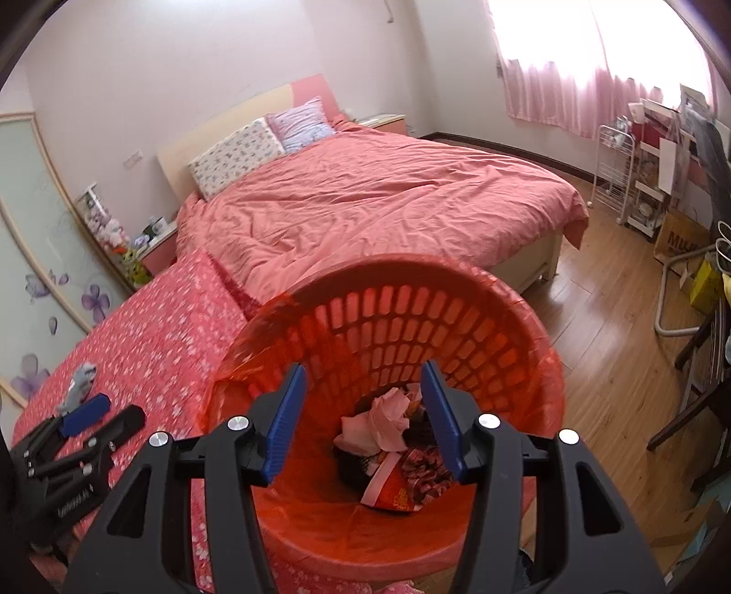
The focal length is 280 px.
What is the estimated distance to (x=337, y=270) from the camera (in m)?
0.278

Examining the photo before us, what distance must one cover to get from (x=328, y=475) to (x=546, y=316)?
100.3 centimetres

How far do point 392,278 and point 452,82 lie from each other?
9.091ft

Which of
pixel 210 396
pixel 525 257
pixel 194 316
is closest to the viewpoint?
pixel 210 396

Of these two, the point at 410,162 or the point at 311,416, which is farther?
the point at 410,162

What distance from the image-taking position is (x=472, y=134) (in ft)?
7.367

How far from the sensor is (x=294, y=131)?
178.4cm

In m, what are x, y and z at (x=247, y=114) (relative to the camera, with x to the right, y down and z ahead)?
(-0.882, -1.392, 1.663)

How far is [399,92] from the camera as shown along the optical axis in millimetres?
2202

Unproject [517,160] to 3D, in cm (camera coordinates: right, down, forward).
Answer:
(58.9, -53.5, 87.4)

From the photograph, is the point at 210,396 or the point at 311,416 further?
the point at 311,416

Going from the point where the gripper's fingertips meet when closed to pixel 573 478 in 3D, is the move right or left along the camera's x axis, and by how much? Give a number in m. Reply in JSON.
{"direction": "right", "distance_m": 0.053}

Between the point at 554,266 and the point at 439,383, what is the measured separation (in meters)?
1.196

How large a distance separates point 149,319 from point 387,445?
37.8cm

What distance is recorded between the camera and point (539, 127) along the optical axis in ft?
5.264

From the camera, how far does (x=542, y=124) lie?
1563 mm

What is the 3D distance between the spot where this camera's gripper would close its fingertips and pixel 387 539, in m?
0.143

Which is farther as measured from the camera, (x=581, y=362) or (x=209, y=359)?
(x=581, y=362)

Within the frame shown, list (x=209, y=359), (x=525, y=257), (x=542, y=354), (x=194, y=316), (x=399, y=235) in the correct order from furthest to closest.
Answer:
(x=525, y=257)
(x=399, y=235)
(x=194, y=316)
(x=209, y=359)
(x=542, y=354)

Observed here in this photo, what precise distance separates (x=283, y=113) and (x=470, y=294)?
2.187 metres

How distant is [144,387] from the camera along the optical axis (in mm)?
229

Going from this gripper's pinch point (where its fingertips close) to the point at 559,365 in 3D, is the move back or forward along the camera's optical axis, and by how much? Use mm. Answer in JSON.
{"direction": "forward", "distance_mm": 21}

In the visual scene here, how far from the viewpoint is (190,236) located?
1214 millimetres

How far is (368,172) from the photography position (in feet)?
3.687

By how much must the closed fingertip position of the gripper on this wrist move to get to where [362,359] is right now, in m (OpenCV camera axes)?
(-0.003, 0.042, 0.231)

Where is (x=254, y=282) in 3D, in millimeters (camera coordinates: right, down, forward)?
(-298, -45, 722)

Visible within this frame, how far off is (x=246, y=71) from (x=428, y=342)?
2.385 meters
